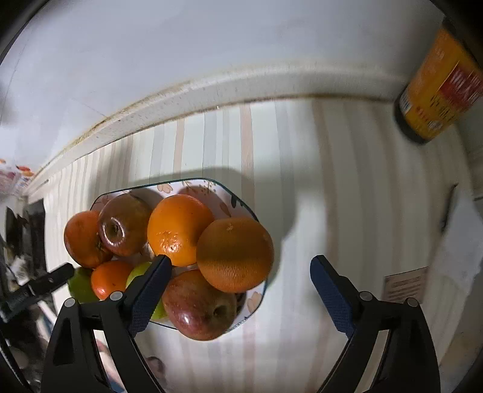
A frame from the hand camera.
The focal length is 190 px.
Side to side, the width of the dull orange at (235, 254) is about 5.1 cm.
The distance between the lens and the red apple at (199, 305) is 11.7 cm.
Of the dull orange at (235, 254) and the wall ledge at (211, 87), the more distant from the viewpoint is the wall ledge.
